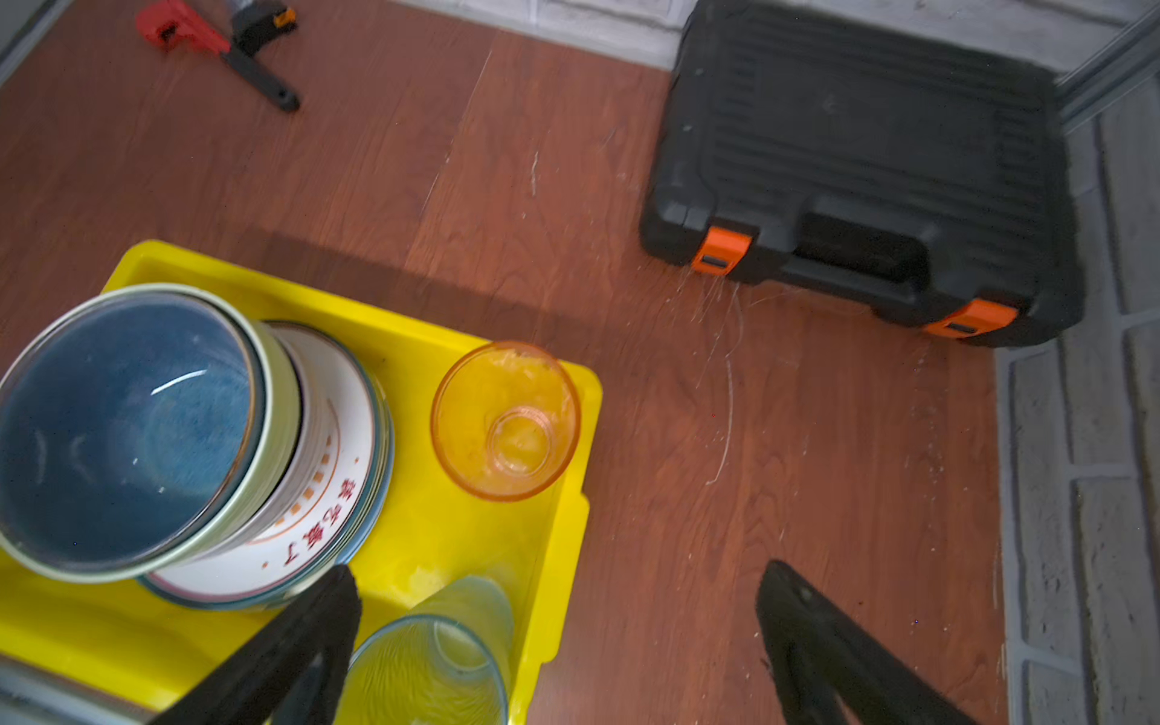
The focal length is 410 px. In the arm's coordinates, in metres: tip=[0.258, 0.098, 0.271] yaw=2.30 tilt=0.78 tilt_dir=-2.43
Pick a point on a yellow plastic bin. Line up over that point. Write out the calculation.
Yellow plastic bin: at (106, 635)
Where the gripper would land: (547, 527)
Offset right in the image ≈ -0.268 m
Offset up in the image ≈ -0.058 m
Image right, in the arm's axes = (cos(yaw), sin(yaw)) = (cos(2.30), sin(2.30)) = (-0.666, 0.746)
Image up, in the arm's axes = (-sin(yaw), cos(yaw)) = (-0.746, -0.666)
Move = offset right × image right + offset up × image up = -0.268 × (-0.666, 0.746) + (-0.058) × (-0.746, -0.666) = (0.222, -0.161) m
New position = tip + move = (0.258, 0.098) + (0.222, -0.161) = (0.480, -0.063) m
Distance to move = √(0.222² + (-0.161)²) = 0.274 m
Lined up already (within 0.02 m)? 0.274 ≥ 0.02, so no
